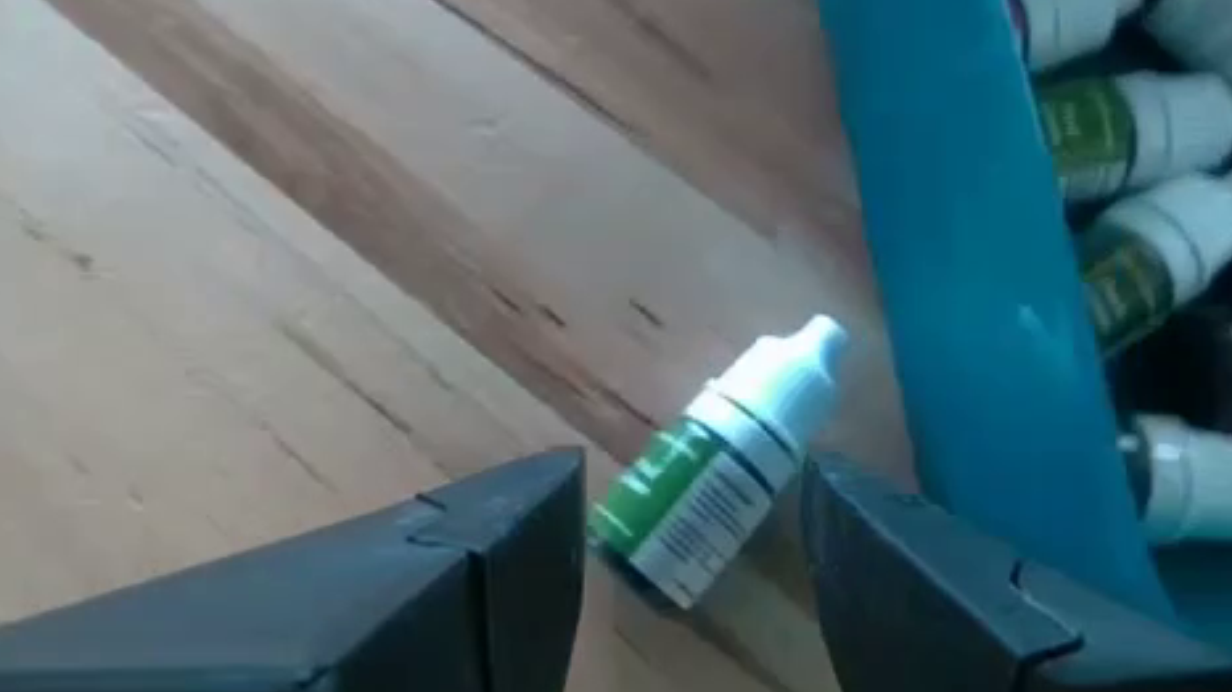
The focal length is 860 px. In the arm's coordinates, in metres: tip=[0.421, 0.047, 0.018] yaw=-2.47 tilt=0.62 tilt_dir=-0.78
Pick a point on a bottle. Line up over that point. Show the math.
Bottle: at (680, 511)
Spot straight below the gripper: (706, 487)
Error right in the picture ≈ -0.004 m
Error up in the picture ≈ -0.003 m
Picture right, in the arm's axes = (cos(yaw), sin(yaw)) = (cos(-2.47), sin(-2.47)) = (-0.783, -0.622)
Picture up, in the arm's axes = (-sin(yaw), cos(yaw)) = (0.622, -0.783)
Move = error right · picture right + error up · picture up = -0.004 · (-0.783, -0.622) + (-0.003) · (0.622, -0.783) = (0.001, 0.005) m
Goal = tip + move = (0.421, 0.047) + (0.001, 0.005) = (0.422, 0.052) m
Distance to move = √(0.001² + 0.005²) = 0.005 m
Already lined up (within 0.02 m)? 0.005 < 0.02, so yes
